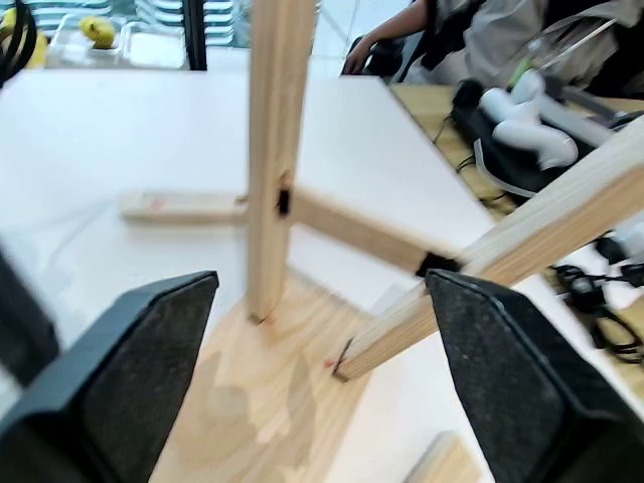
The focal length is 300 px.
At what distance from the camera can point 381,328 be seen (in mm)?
199

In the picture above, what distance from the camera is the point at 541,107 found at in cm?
53.5

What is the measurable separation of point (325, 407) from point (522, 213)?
19.3 cm

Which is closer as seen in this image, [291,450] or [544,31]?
[291,450]

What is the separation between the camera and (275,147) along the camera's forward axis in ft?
0.55

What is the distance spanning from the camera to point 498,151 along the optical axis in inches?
21.16

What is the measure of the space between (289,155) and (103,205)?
263mm

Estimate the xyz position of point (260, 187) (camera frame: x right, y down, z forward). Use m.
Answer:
(-0.036, -0.043, 0.180)

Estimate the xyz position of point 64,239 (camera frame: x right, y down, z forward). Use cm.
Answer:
(-25.1, -2.0, 29.9)

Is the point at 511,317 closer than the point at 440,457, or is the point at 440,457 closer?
the point at 511,317

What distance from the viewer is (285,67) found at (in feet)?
0.44

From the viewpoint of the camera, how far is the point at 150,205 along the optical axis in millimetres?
317

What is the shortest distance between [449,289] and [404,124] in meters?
0.56

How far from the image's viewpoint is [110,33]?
3.586ft

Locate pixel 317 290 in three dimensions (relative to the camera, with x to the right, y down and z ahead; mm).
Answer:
(-4, 29, 298)

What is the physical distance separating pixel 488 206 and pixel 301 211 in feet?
1.35

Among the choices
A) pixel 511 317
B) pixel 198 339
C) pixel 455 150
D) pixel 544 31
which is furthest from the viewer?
pixel 544 31

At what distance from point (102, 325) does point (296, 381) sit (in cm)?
20.6

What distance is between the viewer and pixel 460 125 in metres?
0.60

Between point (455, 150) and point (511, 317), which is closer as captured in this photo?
point (511, 317)

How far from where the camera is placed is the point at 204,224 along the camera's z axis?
1.125 ft

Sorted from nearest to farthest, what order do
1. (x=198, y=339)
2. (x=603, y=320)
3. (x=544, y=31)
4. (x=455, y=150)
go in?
(x=198, y=339) < (x=603, y=320) < (x=455, y=150) < (x=544, y=31)

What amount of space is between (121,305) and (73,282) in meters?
0.28
